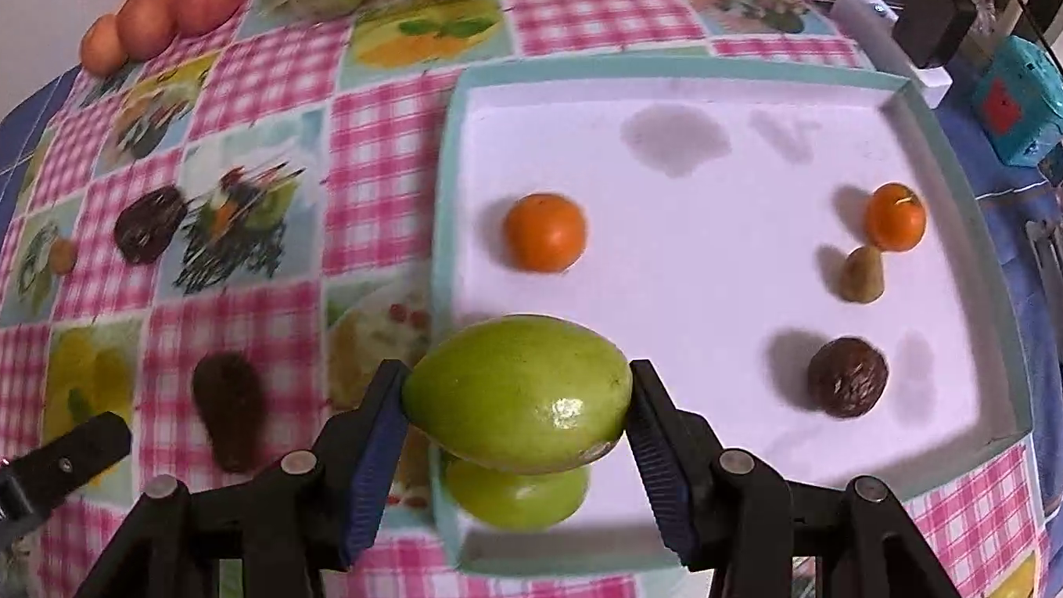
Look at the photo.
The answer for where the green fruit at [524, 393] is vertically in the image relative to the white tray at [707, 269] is down.
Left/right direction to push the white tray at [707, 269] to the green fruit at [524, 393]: left.
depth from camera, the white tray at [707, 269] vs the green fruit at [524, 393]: farther
